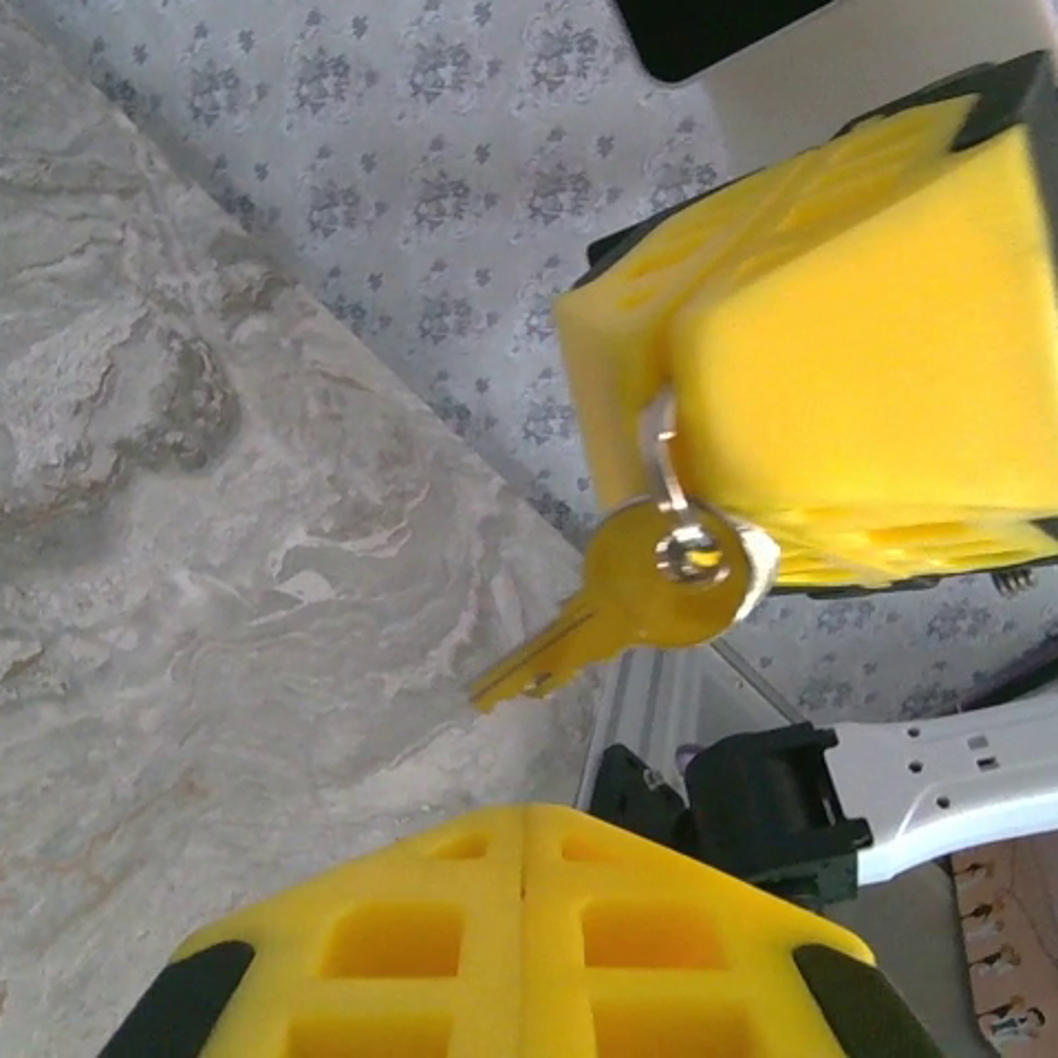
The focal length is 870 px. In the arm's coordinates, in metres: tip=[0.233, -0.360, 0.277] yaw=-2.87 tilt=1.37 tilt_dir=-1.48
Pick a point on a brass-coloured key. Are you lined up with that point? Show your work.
Brass-coloured key: at (642, 594)
Where the gripper would land, going straight down: below the image
Gap right in the image ≈ -0.004 m
Gap up in the image ≈ 0.019 m
Image right, in the arm's axes = (cos(yaw), sin(yaw)) = (cos(-2.87), sin(-2.87)) = (-0.963, -0.268)
Image up, in the arm's axes = (-sin(yaw), cos(yaw)) = (0.268, -0.963)
Move = gap right × image right + gap up × image up = -0.004 × (-0.963, -0.268) + 0.019 × (0.268, -0.963) = (0.009, -0.017) m
New position = tip + move = (0.233, -0.360) + (0.009, -0.017) = (0.242, -0.377) m
Length of the move = √(0.009² + (-0.017)²) = 0.019 m
Lined up (within 0.02 m)? 0.019 < 0.02, so yes
